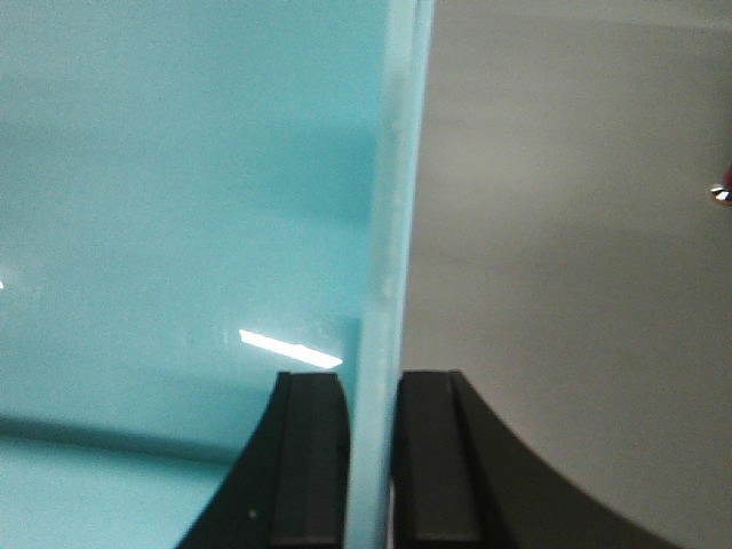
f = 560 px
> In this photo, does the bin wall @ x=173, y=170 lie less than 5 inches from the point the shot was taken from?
nope
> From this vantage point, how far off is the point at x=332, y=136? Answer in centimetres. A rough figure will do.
22
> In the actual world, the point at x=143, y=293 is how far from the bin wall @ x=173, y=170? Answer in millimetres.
47
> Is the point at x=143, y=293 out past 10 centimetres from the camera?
yep
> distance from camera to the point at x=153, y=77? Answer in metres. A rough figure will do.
0.21
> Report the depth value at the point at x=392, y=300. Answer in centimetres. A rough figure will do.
11
